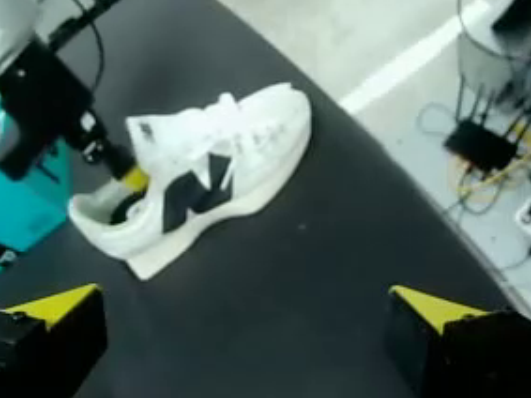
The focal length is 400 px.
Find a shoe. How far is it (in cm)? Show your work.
Location: (218, 160)
Edge pixels: (83, 233), (306, 96)
Size in pixels = √((306 - 83)² + (233 - 96)²) = 262 px
Actual size ≈ 27.9 cm
Depth = focal length · actual size / size in pixels = 400 · 27.9 / 262 = 42.6 cm
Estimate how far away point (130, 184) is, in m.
0.384
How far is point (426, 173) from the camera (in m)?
1.055
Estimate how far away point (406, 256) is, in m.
0.331
